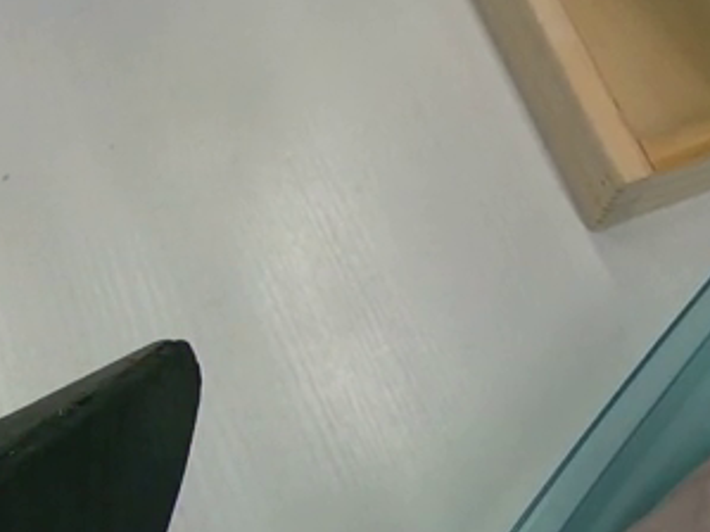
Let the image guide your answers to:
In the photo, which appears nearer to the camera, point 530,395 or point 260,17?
point 530,395

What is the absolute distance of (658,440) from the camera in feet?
1.184

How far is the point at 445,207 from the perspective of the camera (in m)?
0.423

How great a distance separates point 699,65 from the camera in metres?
0.449

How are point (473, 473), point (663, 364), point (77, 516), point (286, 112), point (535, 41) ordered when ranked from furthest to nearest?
1. point (286, 112)
2. point (535, 41)
3. point (473, 473)
4. point (663, 364)
5. point (77, 516)

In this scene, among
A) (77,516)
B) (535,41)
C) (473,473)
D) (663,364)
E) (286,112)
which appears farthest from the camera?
(286,112)

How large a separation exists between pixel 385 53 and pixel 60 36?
14.9cm

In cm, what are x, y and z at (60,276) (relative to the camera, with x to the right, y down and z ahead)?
(-11.9, 0.4, 40.9)

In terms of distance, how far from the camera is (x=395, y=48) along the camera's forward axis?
0.453 metres

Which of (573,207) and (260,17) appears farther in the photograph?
(260,17)

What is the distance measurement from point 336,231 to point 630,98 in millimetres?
157

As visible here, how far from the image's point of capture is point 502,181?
428 millimetres

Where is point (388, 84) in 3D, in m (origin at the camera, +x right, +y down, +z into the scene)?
(0.016, -0.086, 0.445)

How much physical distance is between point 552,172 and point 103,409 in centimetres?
33.9

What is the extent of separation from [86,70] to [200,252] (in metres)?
0.105

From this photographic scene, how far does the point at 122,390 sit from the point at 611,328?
312 mm

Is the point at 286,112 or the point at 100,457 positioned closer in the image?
the point at 100,457

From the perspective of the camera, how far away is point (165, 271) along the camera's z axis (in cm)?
41.0

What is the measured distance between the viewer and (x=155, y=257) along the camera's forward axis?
1.352 ft

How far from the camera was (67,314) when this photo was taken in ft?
1.320

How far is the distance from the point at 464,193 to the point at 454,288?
4.6 cm

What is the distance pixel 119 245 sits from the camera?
0.414 metres

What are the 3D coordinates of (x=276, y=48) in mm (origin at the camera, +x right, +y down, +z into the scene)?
(-36, -103, 451)
